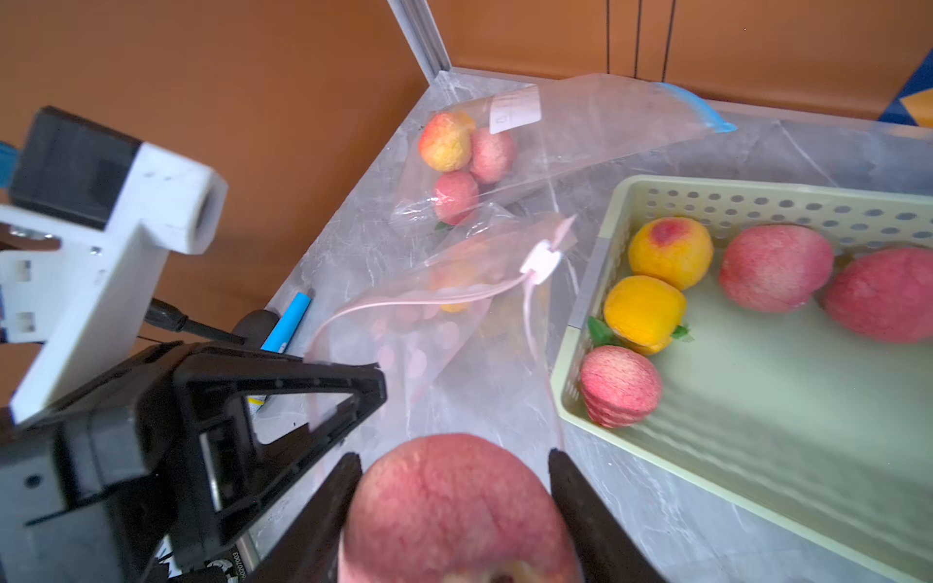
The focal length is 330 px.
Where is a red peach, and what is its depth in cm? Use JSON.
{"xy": [455, 515], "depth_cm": 6.7}
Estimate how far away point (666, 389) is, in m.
0.29
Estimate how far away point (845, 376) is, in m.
0.25
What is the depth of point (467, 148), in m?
0.40
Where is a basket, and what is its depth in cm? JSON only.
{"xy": [792, 420], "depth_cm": 24.9}
